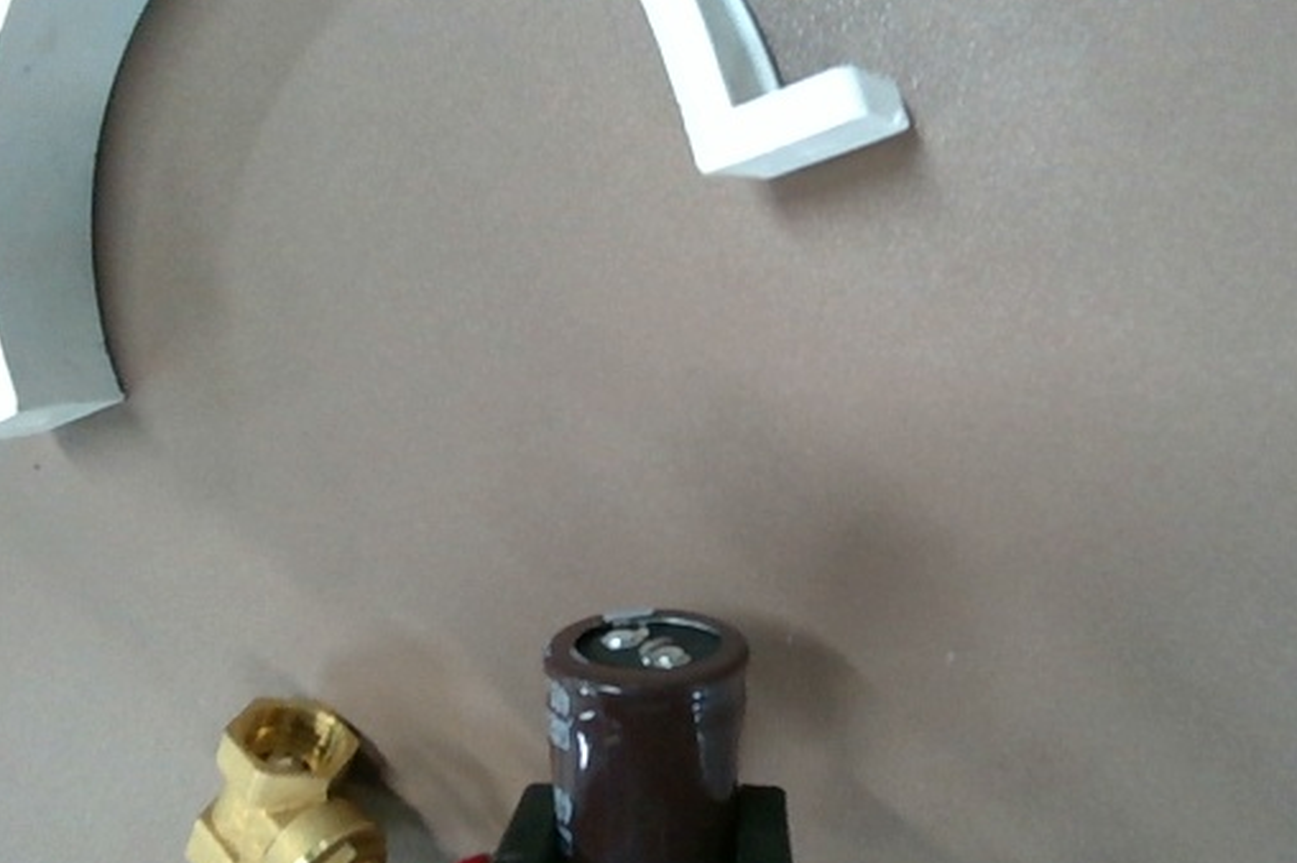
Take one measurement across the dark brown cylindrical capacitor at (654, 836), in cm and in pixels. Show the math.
Actual span: about 2.5 cm
Edge pixels: (560, 836), (734, 836)
Span in pixels = 734 - 560 = 174 px
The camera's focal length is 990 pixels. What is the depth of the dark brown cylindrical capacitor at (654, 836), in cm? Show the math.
Depth = focal length * actual span / span in pixels = 990 * 2.5 / 174 = 14.2 cm
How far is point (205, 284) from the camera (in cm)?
20.3
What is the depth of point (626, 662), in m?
0.14
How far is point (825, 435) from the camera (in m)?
0.17
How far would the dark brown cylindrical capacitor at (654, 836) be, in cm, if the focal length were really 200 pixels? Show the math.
Depth = focal length * actual span / span in pixels = 200 * 2.5 / 174 = 2.9 cm
